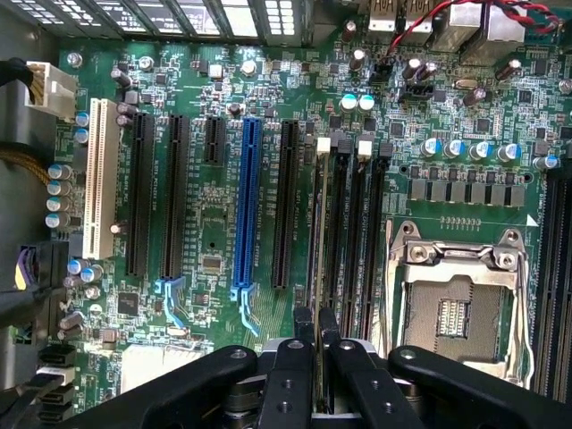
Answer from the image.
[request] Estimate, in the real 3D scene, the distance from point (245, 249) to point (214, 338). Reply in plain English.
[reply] Somewhere around 5.5 cm.
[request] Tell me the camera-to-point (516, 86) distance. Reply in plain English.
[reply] Point (516, 86) sits about 18.6 cm away.
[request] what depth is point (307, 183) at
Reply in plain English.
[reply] Looks like 19.3 cm.
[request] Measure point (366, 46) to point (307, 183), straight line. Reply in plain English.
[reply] They're about 8.0 cm apart.
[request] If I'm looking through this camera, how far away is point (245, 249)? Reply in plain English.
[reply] 18.9 cm from the camera.
